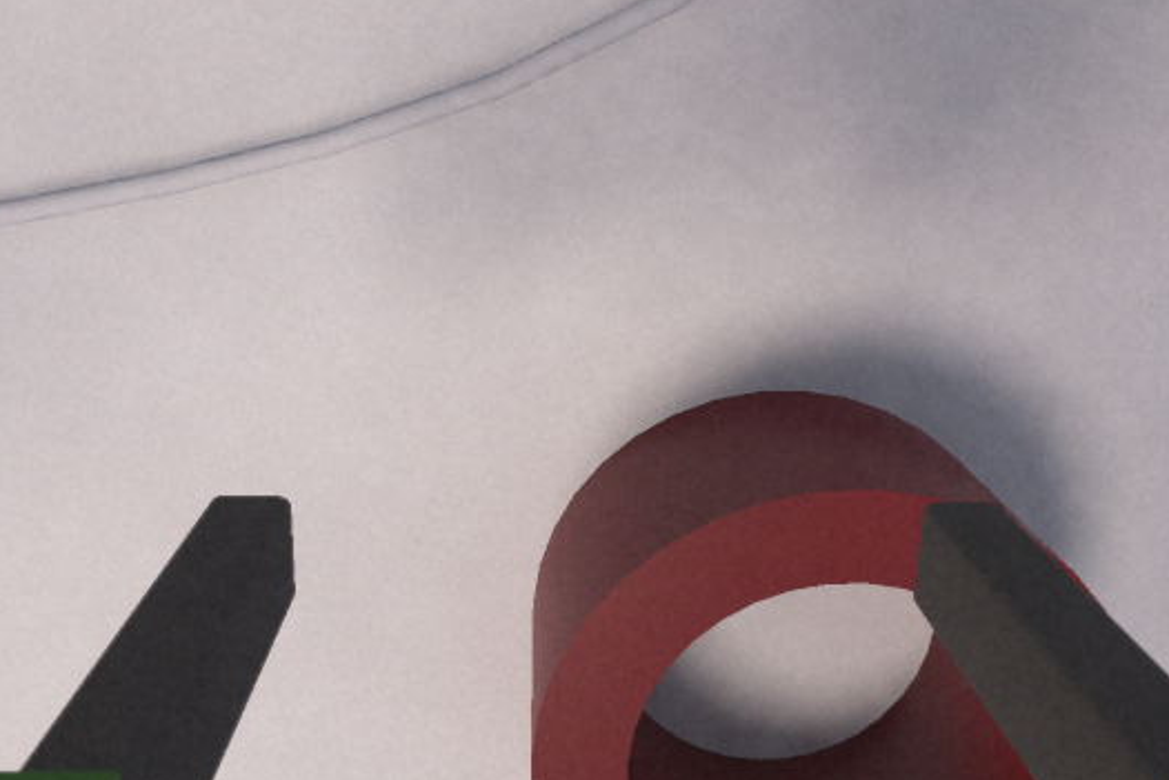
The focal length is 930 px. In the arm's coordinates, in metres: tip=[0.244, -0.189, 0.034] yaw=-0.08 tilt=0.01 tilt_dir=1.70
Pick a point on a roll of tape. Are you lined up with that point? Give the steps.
Roll of tape: pixel (730, 545)
Going straight down, the gripper lands at: (580, 353)
Error right in the image ≈ 0.024 m
Error up in the image ≈ -0.018 m
Image right, in the arm's axes = (cos(yaw), sin(yaw)) = (cos(-0.08), sin(-0.08)) = (0.997, -0.080)
Image up, in the arm's axes = (-sin(yaw), cos(yaw)) = (0.080, 0.997)
Move = error right × image right + error up × image up = 0.024 × (0.997, -0.080) + (-0.018) × (0.080, 0.997) = (0.022, -0.020) m
New position = tip + move = (0.244, -0.189) + (0.022, -0.020) = (0.266, -0.209) m
Distance to move = √(0.022² + (-0.020)²) = 0.030 m
Lined up (within 0.02 m)? 0.030 ≥ 0.02, so no
